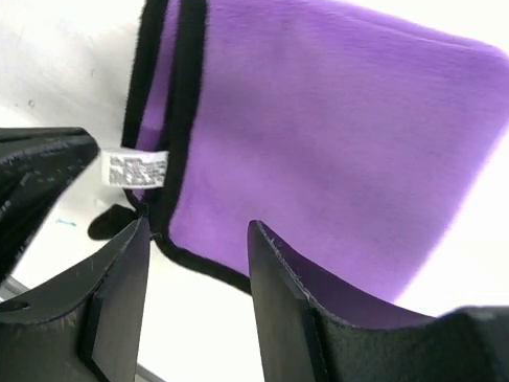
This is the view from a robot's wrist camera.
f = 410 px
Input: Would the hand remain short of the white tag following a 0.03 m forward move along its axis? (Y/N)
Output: Y
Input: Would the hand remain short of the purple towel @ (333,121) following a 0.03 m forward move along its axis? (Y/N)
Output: Y
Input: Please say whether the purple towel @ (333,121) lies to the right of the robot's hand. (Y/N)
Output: Y
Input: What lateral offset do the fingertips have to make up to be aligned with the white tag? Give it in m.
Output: 0.033 m to the left
